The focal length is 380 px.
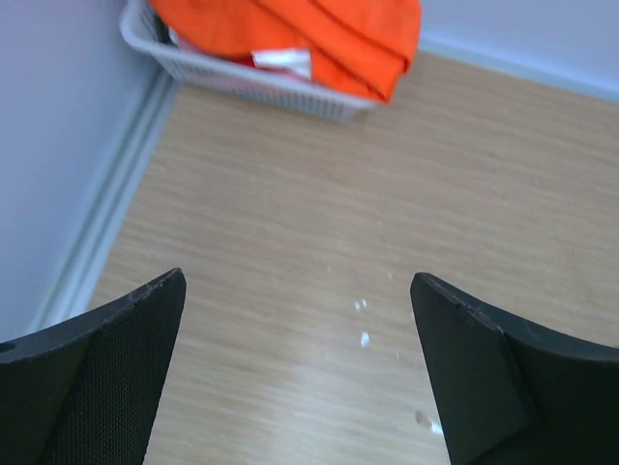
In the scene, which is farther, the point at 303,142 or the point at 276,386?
the point at 303,142

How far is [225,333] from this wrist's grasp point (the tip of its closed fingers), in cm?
34.5

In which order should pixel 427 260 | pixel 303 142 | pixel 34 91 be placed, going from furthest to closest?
1. pixel 303 142
2. pixel 427 260
3. pixel 34 91

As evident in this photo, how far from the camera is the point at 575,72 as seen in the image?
0.628m

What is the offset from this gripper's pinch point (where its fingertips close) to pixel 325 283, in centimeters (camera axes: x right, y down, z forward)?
(2.3, 4.5, 34.2)

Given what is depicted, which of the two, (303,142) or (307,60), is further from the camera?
(303,142)

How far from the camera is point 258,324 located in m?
0.470

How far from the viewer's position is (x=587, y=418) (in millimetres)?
61

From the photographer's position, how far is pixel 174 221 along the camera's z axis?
19.65 inches

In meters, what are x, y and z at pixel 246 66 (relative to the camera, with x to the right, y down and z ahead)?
(-0.081, -0.211, 0.474)

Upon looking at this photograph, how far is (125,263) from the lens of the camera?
0.478 m

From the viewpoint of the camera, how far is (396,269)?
1.653ft

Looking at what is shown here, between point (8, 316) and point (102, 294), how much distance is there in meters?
0.114

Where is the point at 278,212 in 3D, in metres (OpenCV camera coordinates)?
(-0.044, -0.030, 0.514)

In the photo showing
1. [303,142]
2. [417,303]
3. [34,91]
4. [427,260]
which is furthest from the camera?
[303,142]

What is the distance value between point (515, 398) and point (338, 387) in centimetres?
40.4

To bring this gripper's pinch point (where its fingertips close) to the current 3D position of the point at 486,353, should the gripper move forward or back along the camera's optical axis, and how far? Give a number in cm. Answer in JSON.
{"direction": "back", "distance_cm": 5.7}

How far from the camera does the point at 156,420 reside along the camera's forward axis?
0.429 meters

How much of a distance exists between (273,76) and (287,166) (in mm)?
121

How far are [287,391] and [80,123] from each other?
0.434m

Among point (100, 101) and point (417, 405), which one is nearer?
point (417, 405)

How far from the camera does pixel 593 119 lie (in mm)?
607

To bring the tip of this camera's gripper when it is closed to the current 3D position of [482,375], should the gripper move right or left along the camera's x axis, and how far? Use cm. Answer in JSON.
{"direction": "right", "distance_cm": 4.6}

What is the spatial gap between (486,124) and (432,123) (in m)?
0.088

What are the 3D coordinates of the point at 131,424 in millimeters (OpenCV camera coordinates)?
(-49, 52, 103)

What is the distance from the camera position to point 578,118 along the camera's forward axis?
606 mm

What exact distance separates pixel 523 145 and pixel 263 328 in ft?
1.555
